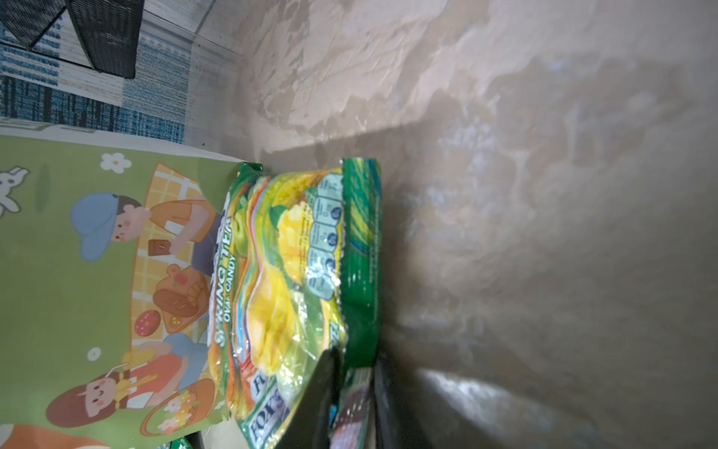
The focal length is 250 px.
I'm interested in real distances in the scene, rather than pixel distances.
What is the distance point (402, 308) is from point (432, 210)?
1.39 inches

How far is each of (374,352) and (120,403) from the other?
6.88 inches

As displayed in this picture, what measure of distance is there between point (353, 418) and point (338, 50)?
149mm

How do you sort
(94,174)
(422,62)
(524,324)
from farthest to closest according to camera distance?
(94,174)
(422,62)
(524,324)

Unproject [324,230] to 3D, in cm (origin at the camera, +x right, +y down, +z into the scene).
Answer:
(-1.0, 0.3, 8.3)

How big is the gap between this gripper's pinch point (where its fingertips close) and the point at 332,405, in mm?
21

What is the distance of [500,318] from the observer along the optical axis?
0.226 ft

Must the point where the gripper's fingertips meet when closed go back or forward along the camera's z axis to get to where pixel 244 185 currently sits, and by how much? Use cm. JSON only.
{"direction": "forward", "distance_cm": 4.4}

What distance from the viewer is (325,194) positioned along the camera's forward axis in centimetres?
8.5

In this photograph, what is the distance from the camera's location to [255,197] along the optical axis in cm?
11.9

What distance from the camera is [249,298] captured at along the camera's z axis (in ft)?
0.375

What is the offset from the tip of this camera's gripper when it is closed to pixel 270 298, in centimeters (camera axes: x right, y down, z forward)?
(-3.4, -2.1, 1.0)

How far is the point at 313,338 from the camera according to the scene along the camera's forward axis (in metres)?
0.086

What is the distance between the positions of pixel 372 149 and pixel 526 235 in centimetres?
6.5

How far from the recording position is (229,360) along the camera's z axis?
130 millimetres

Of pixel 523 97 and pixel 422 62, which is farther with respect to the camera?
pixel 422 62

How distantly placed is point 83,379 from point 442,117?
0.708ft

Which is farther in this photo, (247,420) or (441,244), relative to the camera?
(247,420)

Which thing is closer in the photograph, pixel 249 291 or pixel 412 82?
pixel 412 82

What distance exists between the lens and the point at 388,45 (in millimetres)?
104

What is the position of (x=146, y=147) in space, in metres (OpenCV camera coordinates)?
(-0.134, -0.045, 0.162)

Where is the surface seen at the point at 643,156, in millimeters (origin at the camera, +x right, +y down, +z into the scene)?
(59, -12, 51)

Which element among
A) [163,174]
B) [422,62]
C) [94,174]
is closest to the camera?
[422,62]

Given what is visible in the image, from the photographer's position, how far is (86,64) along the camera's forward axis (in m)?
0.468

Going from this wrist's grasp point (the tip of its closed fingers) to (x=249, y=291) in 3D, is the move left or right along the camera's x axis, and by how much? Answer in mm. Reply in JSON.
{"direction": "left", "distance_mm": 47}

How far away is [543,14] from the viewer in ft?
0.212

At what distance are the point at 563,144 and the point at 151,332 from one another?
0.717 ft
